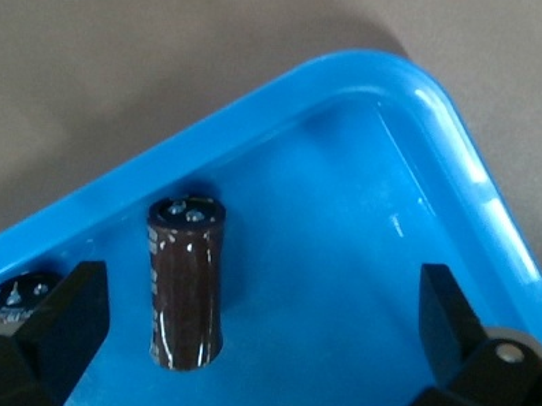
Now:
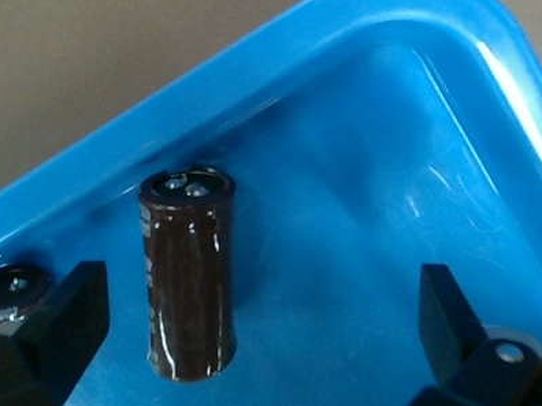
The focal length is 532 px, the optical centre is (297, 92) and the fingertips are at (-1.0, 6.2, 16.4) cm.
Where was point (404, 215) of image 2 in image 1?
[364, 238]
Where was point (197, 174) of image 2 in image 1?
[195, 201]
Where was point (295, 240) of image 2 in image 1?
[275, 257]
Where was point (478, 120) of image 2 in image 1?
[424, 167]
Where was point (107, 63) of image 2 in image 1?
[122, 109]
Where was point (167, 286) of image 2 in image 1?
[169, 293]
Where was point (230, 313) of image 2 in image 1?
[219, 315]
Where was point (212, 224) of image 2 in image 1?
[207, 244]
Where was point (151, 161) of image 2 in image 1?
[158, 193]
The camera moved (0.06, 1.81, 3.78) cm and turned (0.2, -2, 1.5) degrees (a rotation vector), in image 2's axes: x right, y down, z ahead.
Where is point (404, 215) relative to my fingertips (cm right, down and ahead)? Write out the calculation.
In image 1: (364, 238)
Lens distortion: small
With the camera's turn undone = (364, 238) rotated by (-0.2, 2, -1.5) degrees = (387, 239)
Parallax in y = 239 - 215 = 24 px
Pixels from centre = 239 - 92 = 147 px
Depth = (focal length * move down - pixels from centre * move ahead) / parallax = (532 * 1.81 - 147 * 3.78) / 24 = (962.92 - 555.66) / 24 = 407.26 / 24 = 17.0 cm
Right of the camera = (x - centre x) * depth / focal length = (404 - 297) * 17.0 / 532 = 3.4 cm
Down from the camera = (y - centre y) * depth / focal length = (215 - 92) * 17.0 / 532 = 3.9 cm
Offset = (right, down, depth) - fingertips = (3.4, 3.9, 17.0) - (-1.0, 6.2, 16.4) = (4.4, -2.3, 0.6) cm
Between the fingers? no
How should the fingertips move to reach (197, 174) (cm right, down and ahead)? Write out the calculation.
In image 1: (195, 201)
Lens distortion: small
With the camera's turn undone = (195, 201) rotated by (-0.2, 2, -1.5) degrees = (217, 205)
Parallax in y = 205 - 174 = 31 px
Pixels from centre = 205 - 92 = 113 px
Depth = (focal length * move down - pixels from centre * move ahead) / parallax = (532 * 1.81 - 113 * 3.78) / 31 = (962.92 - 427.14) / 31 = 535.78 / 31 = 17.3 cm
Right of the camera = (x - centre x) * depth / focal length = (197 - 297) * 17.3 / 532 = -3.3 cm
Down from the camera = (y - centre y) * depth / focal length = (174 - 92) * 17.3 / 532 = 2.7 cm
Offset = (right, down, depth) - fingertips = (-3.3, 2.7, 17.3) - (-1.0, 6.2, 16.4) = (-2.3, -3.5, 0.9) cm
Between the fingers? no
